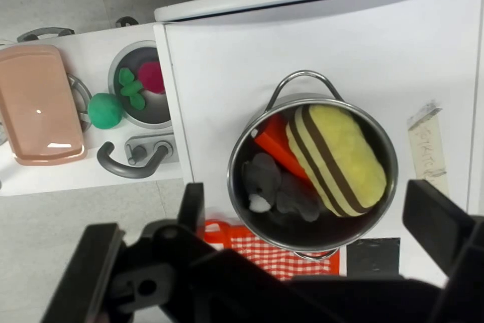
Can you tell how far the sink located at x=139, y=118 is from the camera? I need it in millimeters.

Around 700 millimeters

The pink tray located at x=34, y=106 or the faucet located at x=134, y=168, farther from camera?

The pink tray

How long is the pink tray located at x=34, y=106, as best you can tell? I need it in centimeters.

Around 22.1 centimeters

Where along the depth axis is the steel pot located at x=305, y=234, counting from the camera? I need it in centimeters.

Around 29.4 centimeters

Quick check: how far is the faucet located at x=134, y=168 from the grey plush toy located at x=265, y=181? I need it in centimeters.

Around 34.1 centimeters

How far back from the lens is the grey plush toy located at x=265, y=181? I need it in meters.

Around 0.293 meters

